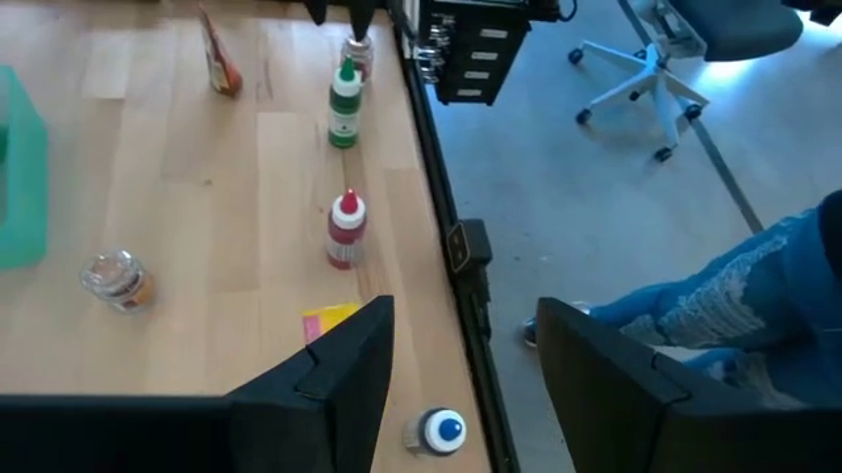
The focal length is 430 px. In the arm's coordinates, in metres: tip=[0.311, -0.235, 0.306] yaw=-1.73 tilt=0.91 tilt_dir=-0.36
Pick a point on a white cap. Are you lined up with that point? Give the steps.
White cap: at (445, 431)
Spot straight below the gripper: (351, 439)
Offset right in the image ≈ 0.055 m
Offset up in the image ≈ -0.003 m
Image right, in the arm's axes = (cos(yaw), sin(yaw)) = (cos(-1.73), sin(-1.73)) = (-0.159, -0.987)
Image up, in the arm's axes = (-sin(yaw), cos(yaw)) = (0.987, -0.159)
Move = offset right × image right + offset up × image up = 0.055 × (-0.159, -0.987) + (-0.003) × (0.987, -0.159) = (-0.012, -0.054) m
New position = tip + move = (0.311, -0.235) + (-0.012, -0.054) = (0.299, -0.289) m
Distance to move = √((-0.012)² + (-0.054)²) = 0.055 m
Lined up (within 0.02 m)? 0.055 ≥ 0.02, so no
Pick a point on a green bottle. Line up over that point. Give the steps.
Green bottle: at (346, 91)
Spot straight below the gripper: (351, 439)
Offset right in the image ≈ -0.041 m
Offset up in the image ≈ 0.313 m
Image right, in the arm's axes = (cos(yaw), sin(yaw)) = (cos(-1.73), sin(-1.73)) = (-0.159, -0.987)
Image up, in the arm's axes = (-sin(yaw), cos(yaw)) = (0.987, -0.159)
Move = offset right × image right + offset up × image up = -0.041 × (-0.159, -0.987) + 0.313 × (0.987, -0.159) = (0.315, -0.009) m
New position = tip + move = (0.311, -0.235) + (0.315, -0.009) = (0.626, -0.244) m
Distance to move = √(0.315² + (-0.009)²) = 0.315 m
Lined up to begin with (within 0.02 m)? 0.315 ≥ 0.02, so no
